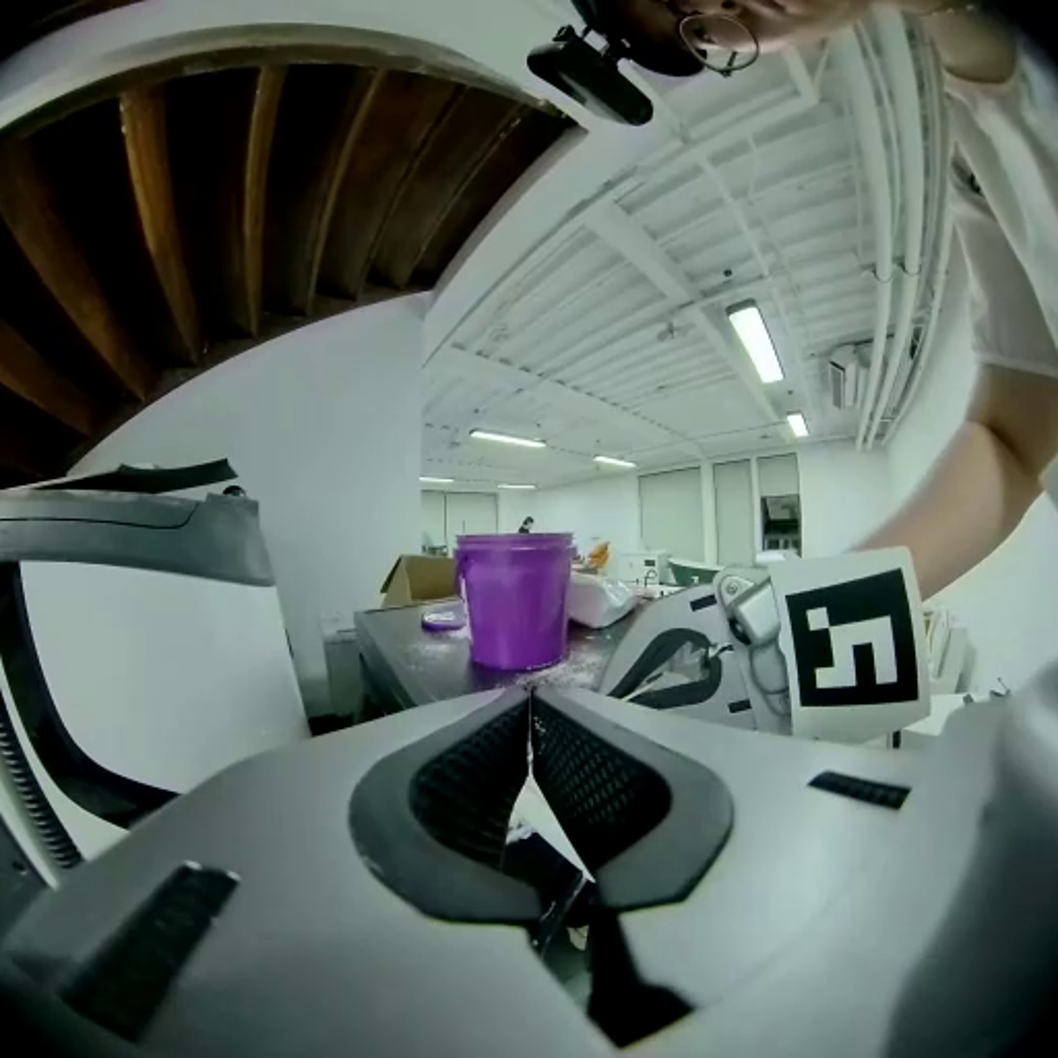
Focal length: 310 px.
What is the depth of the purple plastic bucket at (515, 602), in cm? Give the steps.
Physical span ≈ 12.3 cm
Opposite edges: (469, 605), (568, 599)
Span in pixels = √((568 − 469)² + (605 − 599)²) = 99 px
Distance = focal length × physical span ÷ span in pixels = 310 × 12.3 ÷ 99 = 38.5 cm
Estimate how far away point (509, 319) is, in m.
2.14
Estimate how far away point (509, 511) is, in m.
5.73
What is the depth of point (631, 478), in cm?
547.0
